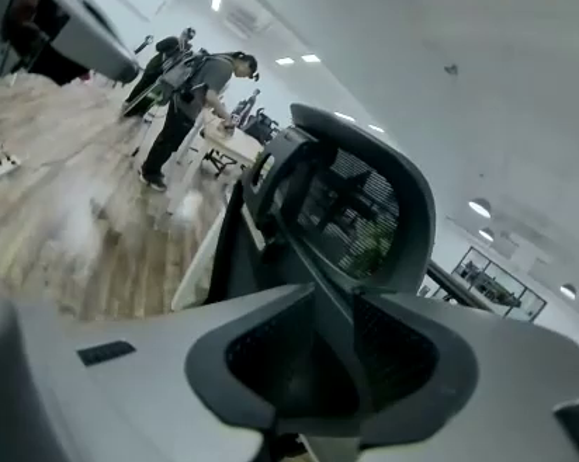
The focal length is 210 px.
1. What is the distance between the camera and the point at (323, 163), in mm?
Approximately 234 mm.
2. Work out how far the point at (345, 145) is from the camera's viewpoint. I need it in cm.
About 20.6 cm.
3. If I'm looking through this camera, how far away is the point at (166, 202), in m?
The camera is 1.793 m from the point at (166, 202).
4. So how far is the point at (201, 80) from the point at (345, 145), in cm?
Straight line: 175.2 cm.
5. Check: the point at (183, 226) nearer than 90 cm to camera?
No.
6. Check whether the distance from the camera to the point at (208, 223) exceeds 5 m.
No.
